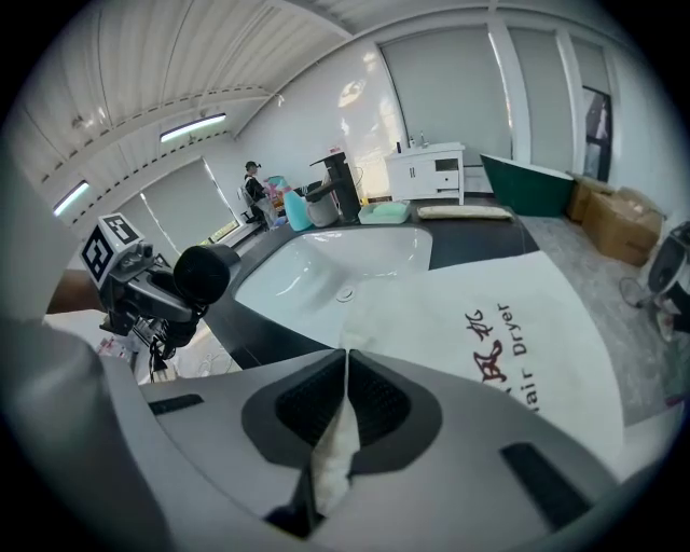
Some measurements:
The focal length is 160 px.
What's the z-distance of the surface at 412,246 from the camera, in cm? 33.0 centimeters
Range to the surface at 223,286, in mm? 178 millimeters
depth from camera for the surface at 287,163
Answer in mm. 3110 millimeters
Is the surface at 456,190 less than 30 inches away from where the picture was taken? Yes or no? no
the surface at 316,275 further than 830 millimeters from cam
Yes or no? no
